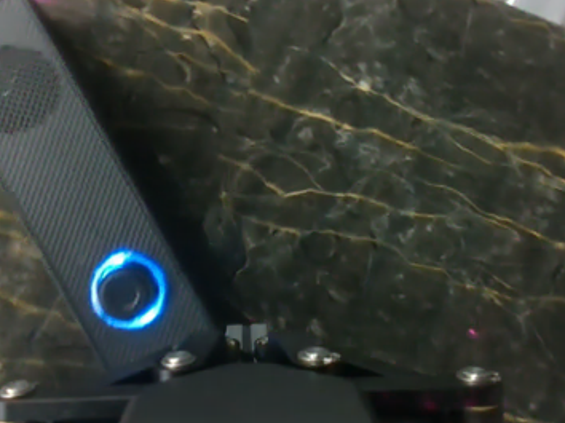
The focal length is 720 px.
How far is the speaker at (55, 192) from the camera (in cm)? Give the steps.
Physical size ≈ 5.3 cm
Opposite edges: (20, 213), (117, 158)
Size in pixels = sqrt((117 - 20)^2 + (213 - 158)^2) = 112 px
Depth = focal length * physical size / size in pixels = 720 * 5.3 / 112 = 34.1 cm
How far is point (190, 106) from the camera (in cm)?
40.4
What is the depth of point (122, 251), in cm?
34.9
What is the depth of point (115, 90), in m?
0.405
